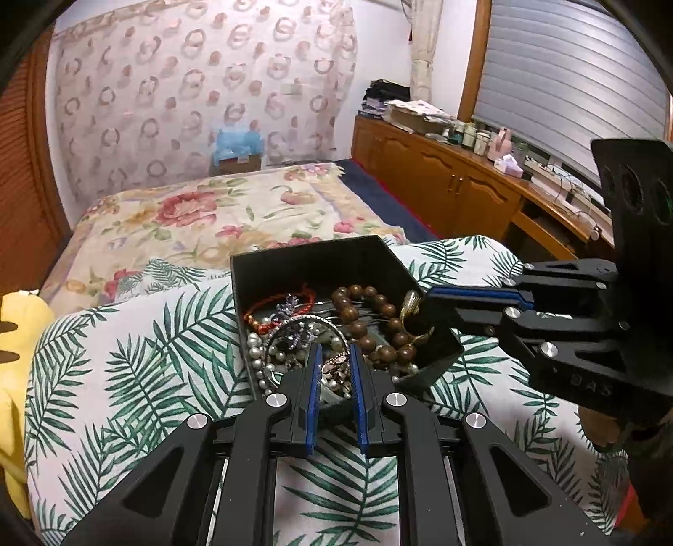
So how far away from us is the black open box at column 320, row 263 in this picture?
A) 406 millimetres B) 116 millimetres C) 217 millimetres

C

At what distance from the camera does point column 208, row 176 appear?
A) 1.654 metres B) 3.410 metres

A

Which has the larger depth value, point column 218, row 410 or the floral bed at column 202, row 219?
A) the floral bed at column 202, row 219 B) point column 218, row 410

A

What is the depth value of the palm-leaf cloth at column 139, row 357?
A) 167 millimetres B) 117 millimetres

A

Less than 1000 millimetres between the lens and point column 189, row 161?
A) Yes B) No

B

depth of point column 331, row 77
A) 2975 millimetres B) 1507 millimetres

B

